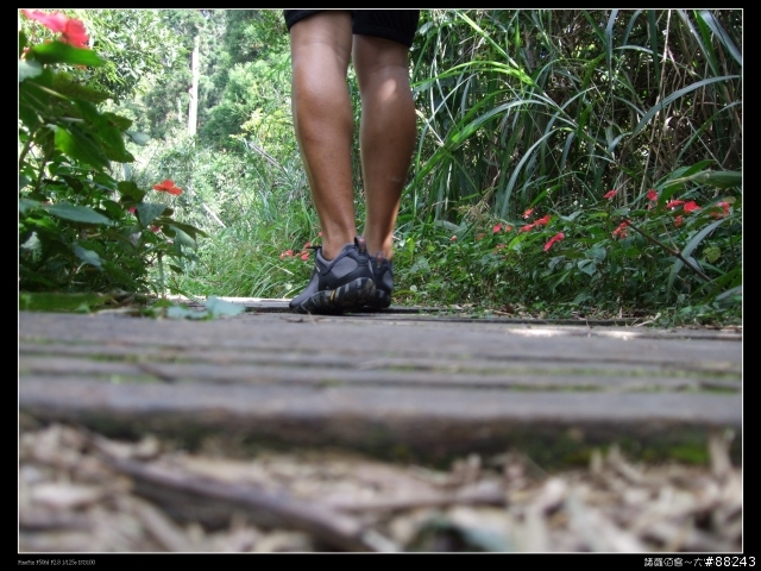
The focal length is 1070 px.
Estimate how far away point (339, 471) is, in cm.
80.0
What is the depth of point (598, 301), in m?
1.911
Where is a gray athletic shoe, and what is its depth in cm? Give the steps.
Position in the image: (338, 282)
Opposite edges: (296, 312), (369, 257)
Apparent size = sqrt((369 - 296)^2 + (312 - 257)^2) = 91 px
True size ≈ 14.7 cm
Depth = focal length * true size / apparent size = 1070 * 14.7 / 91 = 172.8 cm
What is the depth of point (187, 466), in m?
0.796
